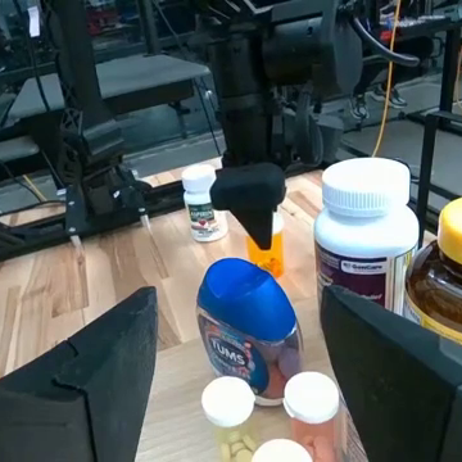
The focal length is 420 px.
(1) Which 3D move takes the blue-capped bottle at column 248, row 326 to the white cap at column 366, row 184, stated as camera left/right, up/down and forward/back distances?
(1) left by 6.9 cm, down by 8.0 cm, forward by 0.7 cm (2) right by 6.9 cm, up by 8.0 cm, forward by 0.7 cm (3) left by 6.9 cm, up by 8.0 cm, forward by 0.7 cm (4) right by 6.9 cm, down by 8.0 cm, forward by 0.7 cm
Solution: (2)
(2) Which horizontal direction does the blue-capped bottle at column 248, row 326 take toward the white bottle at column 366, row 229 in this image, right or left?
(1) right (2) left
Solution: (1)
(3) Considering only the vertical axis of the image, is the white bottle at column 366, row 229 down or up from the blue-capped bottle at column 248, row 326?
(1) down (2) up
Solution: (2)
